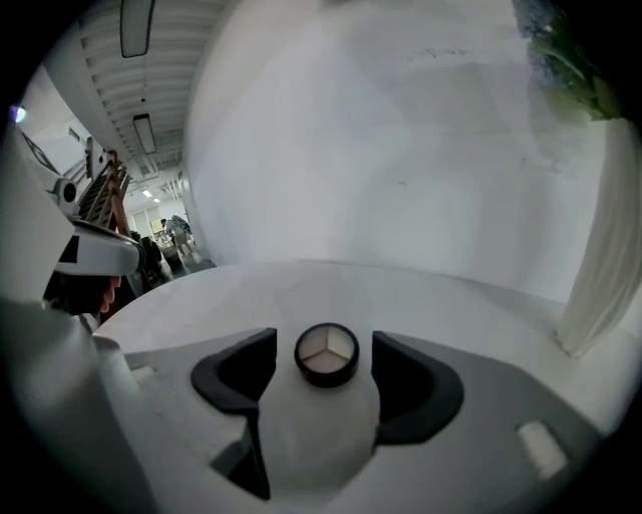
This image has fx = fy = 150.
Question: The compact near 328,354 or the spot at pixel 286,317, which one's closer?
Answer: The compact near 328,354.

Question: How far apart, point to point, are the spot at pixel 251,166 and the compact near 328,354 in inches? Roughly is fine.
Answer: Approx. 21in.

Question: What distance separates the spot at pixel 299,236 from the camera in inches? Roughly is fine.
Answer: Approx. 15in.

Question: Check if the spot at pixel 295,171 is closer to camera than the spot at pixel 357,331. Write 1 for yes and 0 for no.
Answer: 0

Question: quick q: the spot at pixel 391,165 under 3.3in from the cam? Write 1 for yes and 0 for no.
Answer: 0

